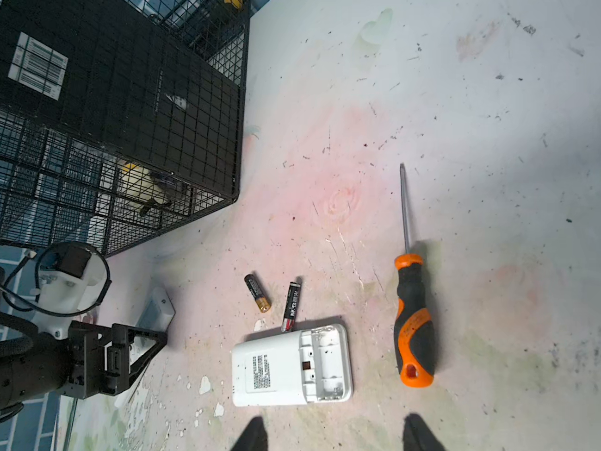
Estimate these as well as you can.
Would a 39 millimetres advance of the TCP along its approach vector fall short of the screwdriver? True or false?
=> True
I need to know whether the red-tipped battery at x=293, y=296 is less than 100 millimetres from the hand's fingertips. True or false?
=> False
Is the gold-tipped battery at x=253, y=284 within a radius of 200 millimetres around the gripper fingertips? True or false?
=> False
Can you confirm the jaws are lined up with the screwdriver to within 50 millimetres? True or false?
=> False
